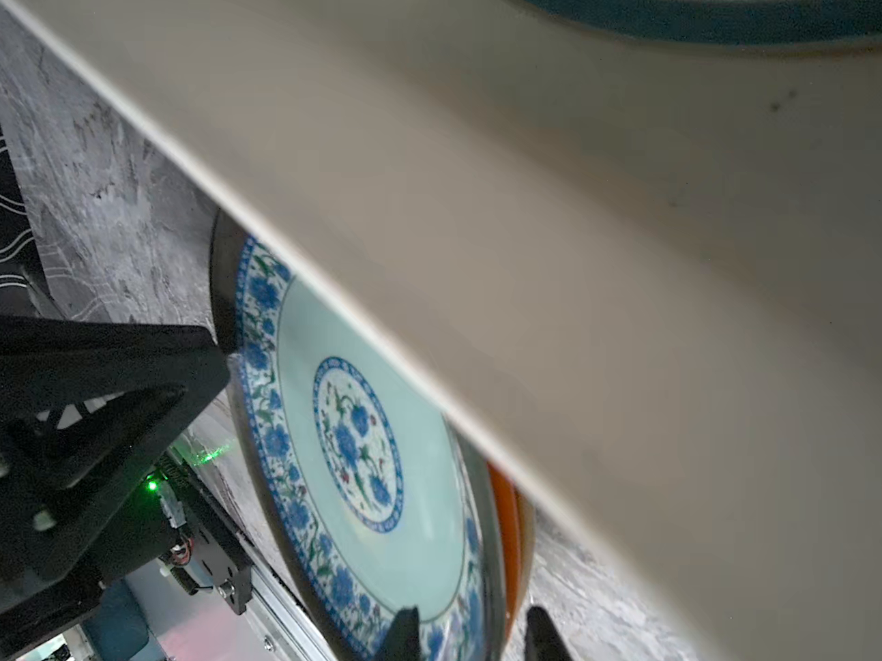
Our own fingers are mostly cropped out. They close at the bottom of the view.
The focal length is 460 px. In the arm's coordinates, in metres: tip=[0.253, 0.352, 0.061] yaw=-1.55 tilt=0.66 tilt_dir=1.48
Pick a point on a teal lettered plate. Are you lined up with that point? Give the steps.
Teal lettered plate: pixel (382, 496)
Spot straight below the gripper: (487, 610)
Gap right in the image ≈ -0.052 m
Gap up in the image ≈ -0.006 m (measured parallel to the ground, though from here the point appears above the landing spot)
Image right, in the arm's axes = (cos(yaw), sin(yaw)) = (cos(-1.55), sin(-1.55)) = (0.021, -1.000)
Image up, in the arm's axes = (-sin(yaw), cos(yaw)) = (1.000, 0.021)
Move = gap right · image right + gap up · image up = -0.052 · (0.021, -1.000) + (-0.006) · (1.000, 0.021) = (-0.007, 0.052) m
New position = tip + move = (0.253, 0.352) + (-0.007, 0.052) = (0.246, 0.404) m
Length of the move = √((-0.007)² + 0.052²) = 0.052 m
Lined up (within 0.02 m)? 0.052 ≥ 0.02, so no
